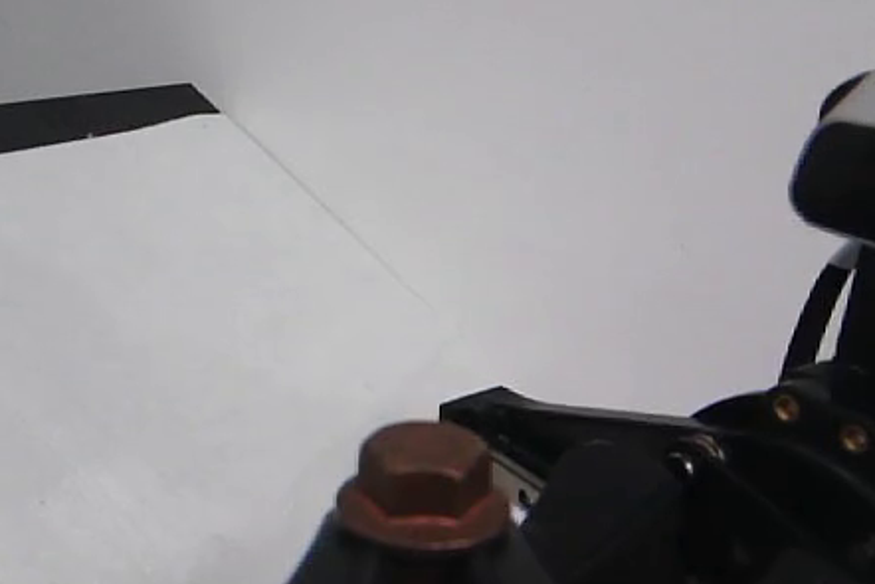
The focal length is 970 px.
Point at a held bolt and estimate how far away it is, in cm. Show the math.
Pixel: (426, 480)
Opposite edges: (345, 486), (495, 486)
Apparent size = 495 - 345 = 150 px
Physical size: about 1.7 cm
Depth = focal length * physical size / apparent size = 970 * 1.7 / 150 = 11.0 cm
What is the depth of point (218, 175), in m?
0.77
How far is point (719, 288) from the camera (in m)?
0.69
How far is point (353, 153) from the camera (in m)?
0.79
